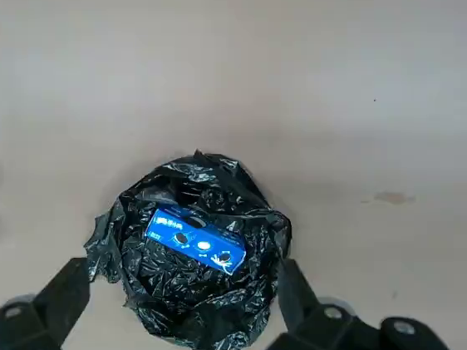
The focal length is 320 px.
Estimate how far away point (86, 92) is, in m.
0.58
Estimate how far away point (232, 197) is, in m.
0.53
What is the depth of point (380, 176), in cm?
61.4
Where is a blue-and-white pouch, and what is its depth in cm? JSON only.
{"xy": [196, 239], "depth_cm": 56.3}
